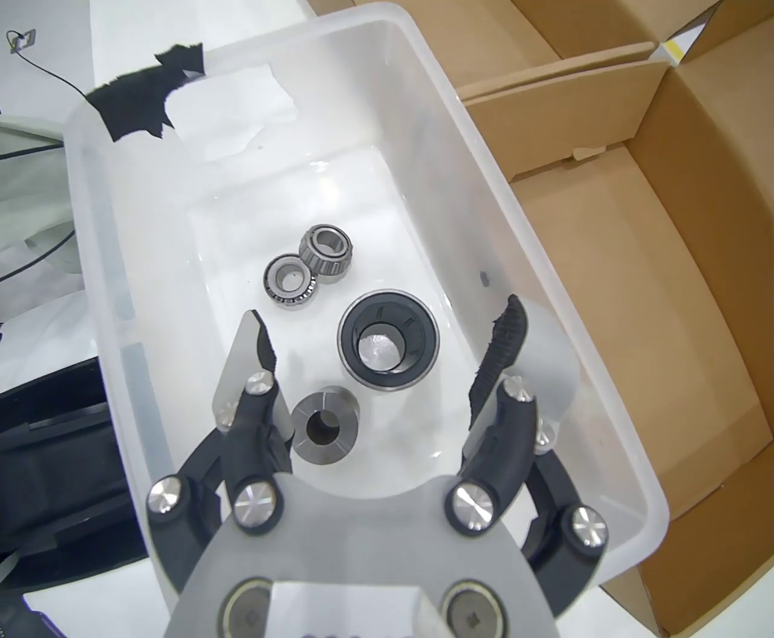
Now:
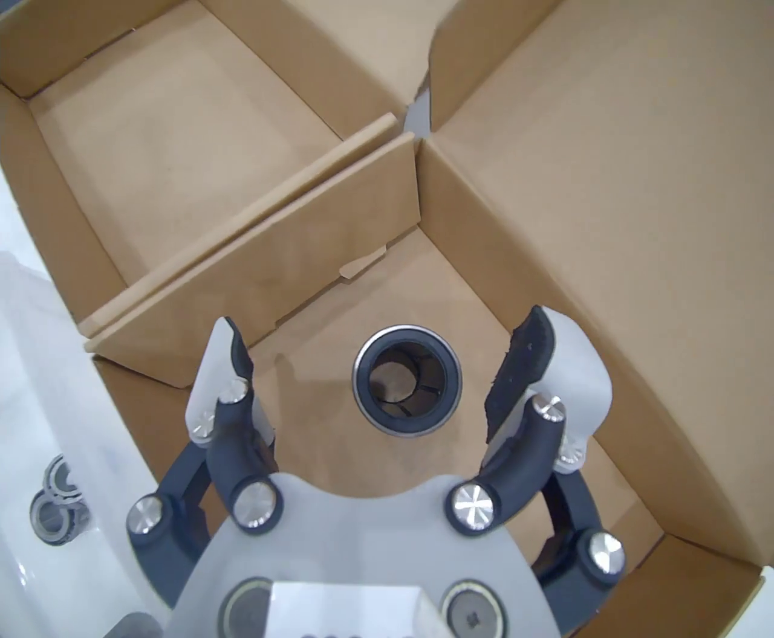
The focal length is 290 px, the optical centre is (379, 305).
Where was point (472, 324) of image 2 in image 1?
[657, 228]
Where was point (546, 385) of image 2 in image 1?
moved
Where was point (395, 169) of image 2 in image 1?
[648, 81]
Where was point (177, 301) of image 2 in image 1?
[492, 113]
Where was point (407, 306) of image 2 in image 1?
[609, 200]
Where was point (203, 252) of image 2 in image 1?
[524, 83]
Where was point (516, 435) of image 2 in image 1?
on the gripper
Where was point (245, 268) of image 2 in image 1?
[537, 110]
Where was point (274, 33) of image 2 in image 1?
out of view
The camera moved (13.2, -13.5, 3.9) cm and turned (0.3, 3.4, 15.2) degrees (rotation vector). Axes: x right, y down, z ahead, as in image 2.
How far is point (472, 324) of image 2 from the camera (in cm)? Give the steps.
Match in image 1: (657, 228)
Lens distortion: too large to triangulate
Depth ≈ 20.1 cm
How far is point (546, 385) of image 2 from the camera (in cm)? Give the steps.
Match in image 1: it moved, so can't triangulate
Depth ≈ 7.7 cm
